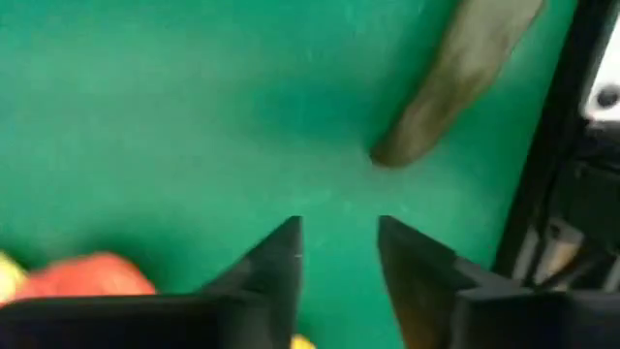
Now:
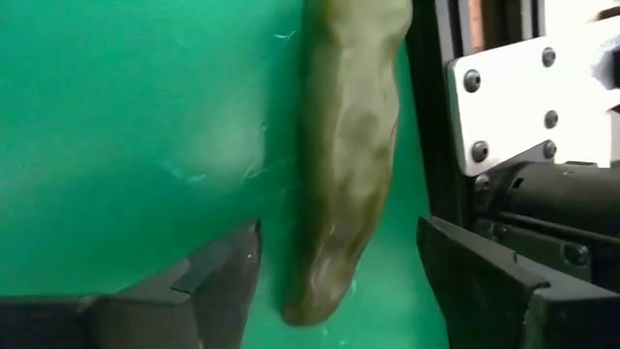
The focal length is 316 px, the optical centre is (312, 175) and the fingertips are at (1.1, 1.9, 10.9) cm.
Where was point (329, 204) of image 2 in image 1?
[439, 66]
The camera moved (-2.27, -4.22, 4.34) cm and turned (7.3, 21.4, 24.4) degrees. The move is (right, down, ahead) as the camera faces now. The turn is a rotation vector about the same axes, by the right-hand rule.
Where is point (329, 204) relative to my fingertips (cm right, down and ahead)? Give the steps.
Same point in image 1: (439, 66)
Lens distortion: small
Without the rotation = (439, 66) rotated by (-7.3, -21.4, -24.4) degrees = (273, 98)
Parallax in y = 98 - 204 = -106 px
Pixels from centre = 98 - 175 = -77 px
Depth = (focal length * move down - pixels from centre * move ahead) / parallax = (316 * (-4.22) - (-77) * 4.34) / (-106) = (-1333.52 - (-334.18)) / (-106) = -999.34 / (-106) = 9.4 cm
Right of the camera = (x - centre x) * depth / focal length = (329 - 312) * 9.4 / 316 = 0.5 cm
Down from the camera = (y - centre y) * depth / focal length = (204 - 175) * 9.4 / 316 = 0.9 cm
Offset = (right, down, depth) - fingertips = (0.5, 0.9, 9.4) - (1.1, 1.9, 10.9) = (-0.6, -1.0, -1.5) cm
Is that point where the fingertips would close? maybe
